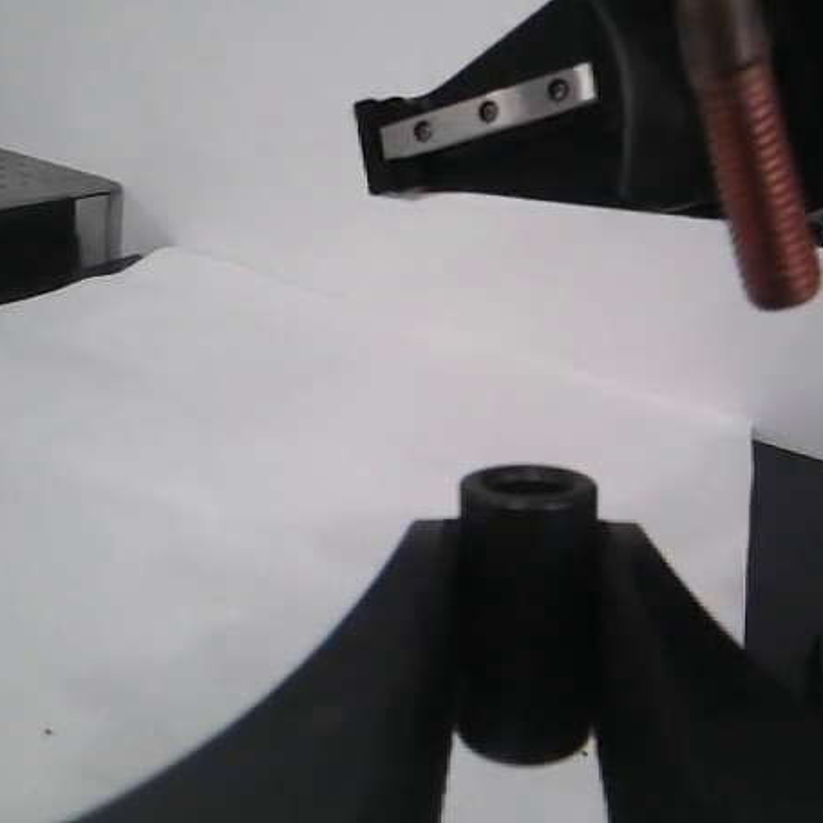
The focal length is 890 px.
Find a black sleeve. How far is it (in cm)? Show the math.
Position in the image: (525, 615)
Edge pixels: (527, 465), (527, 766)
Apparent span = 766 - 465 = 301 px
Real span ≈ 3.5 cm
Depth = focal length × real span / apparent span = 890 × 3.5 / 301 = 10.3 cm
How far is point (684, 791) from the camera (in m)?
0.063
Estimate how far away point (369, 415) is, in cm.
63.5
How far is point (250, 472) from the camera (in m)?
0.545
